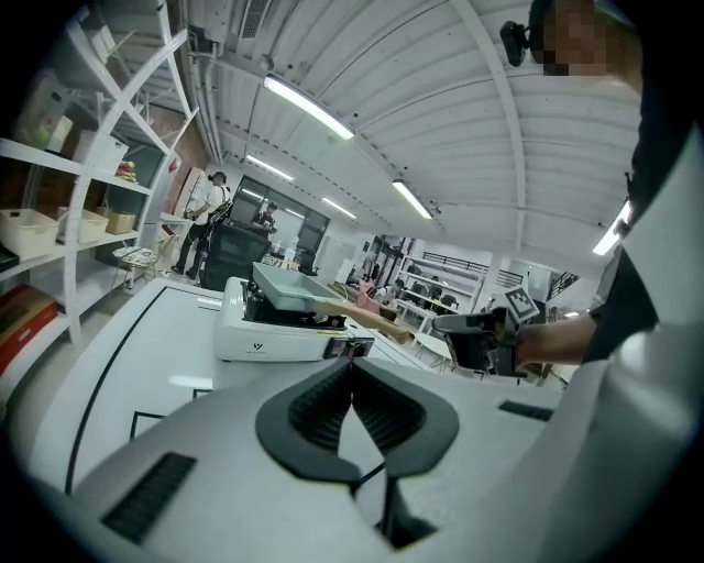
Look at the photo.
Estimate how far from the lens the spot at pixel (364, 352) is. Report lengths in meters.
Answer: 0.380 m
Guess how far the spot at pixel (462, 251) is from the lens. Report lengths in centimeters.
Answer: 474.1 cm
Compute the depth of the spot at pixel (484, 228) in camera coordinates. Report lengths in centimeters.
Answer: 289.8 cm
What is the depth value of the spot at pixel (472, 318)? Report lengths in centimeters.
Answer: 23.8 cm
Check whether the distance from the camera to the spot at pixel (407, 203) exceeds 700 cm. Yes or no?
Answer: no
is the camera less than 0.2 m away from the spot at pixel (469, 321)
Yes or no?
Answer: no
